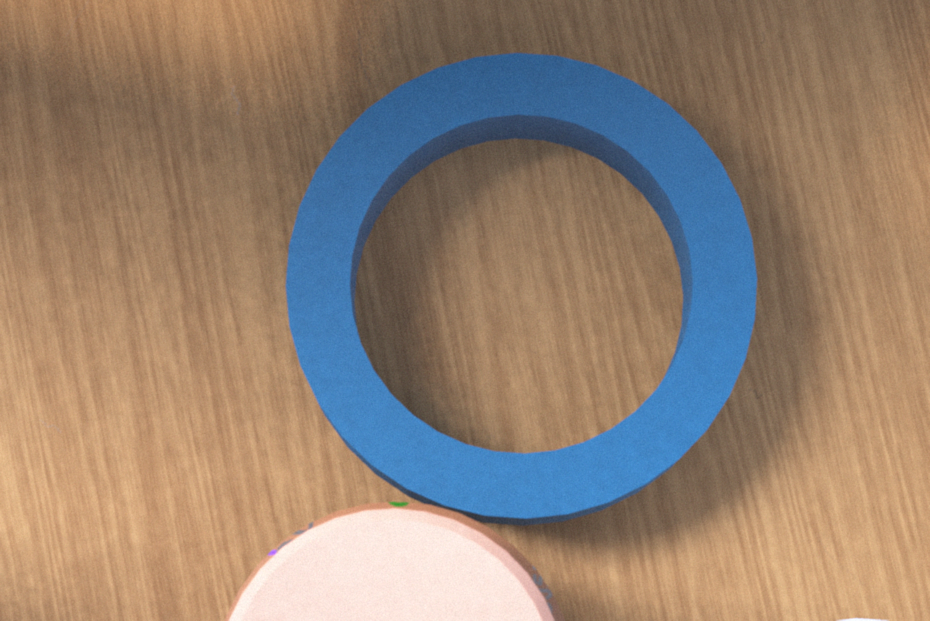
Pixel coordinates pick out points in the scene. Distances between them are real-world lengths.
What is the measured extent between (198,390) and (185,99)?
0.225 ft

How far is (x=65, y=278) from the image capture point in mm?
559

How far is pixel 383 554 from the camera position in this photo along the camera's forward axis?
0.407 metres

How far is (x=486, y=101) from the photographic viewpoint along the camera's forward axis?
54.1 centimetres

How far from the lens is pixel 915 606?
1.797 ft

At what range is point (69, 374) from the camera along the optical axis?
55.6 cm

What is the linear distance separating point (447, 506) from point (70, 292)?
0.104m

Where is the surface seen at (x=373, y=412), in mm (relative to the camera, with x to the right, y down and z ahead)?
(-20, 22, 530)

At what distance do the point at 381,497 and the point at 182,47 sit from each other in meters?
0.116

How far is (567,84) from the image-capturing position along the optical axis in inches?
21.32

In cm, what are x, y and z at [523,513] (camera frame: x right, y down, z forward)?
(1.3, 4.4, 52.7)

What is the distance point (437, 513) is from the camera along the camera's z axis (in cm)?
42.7

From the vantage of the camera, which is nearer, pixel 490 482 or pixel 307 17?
pixel 490 482

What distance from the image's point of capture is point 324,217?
0.537 meters

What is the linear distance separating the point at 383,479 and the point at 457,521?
124 millimetres

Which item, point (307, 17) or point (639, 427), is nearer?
point (639, 427)

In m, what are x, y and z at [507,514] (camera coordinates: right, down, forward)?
(0.009, 0.044, 0.527)

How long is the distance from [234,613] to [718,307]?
166 millimetres

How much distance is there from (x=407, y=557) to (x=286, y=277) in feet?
0.459

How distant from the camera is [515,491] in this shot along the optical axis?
1.731ft
